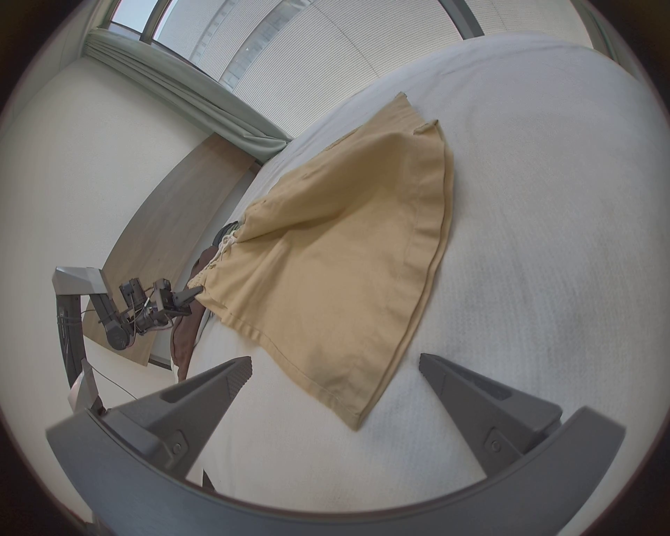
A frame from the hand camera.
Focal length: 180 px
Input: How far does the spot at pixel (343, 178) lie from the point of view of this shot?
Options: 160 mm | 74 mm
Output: 160 mm
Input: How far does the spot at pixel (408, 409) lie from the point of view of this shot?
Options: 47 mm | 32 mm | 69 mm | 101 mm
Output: 69 mm
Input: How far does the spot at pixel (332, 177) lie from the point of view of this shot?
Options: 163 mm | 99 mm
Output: 163 mm
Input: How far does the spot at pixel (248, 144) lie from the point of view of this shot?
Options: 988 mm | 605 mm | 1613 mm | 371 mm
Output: 988 mm
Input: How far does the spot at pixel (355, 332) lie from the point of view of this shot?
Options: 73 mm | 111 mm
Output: 111 mm
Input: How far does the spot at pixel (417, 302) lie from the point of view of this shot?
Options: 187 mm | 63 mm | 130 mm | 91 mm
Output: 91 mm
